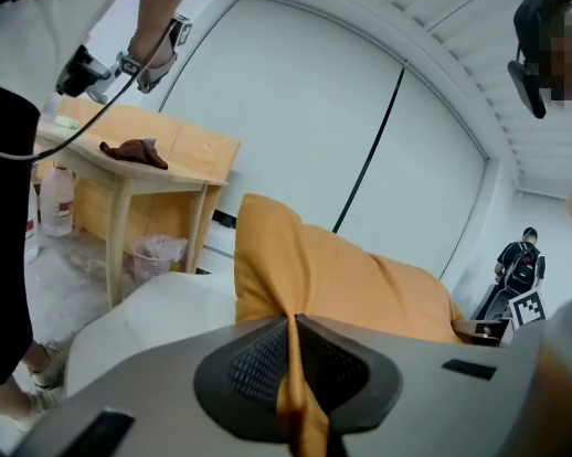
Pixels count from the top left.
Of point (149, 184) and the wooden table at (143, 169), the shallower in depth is the wooden table at (143, 169).
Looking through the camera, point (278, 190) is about 125 cm away.
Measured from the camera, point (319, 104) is 111 cm away.
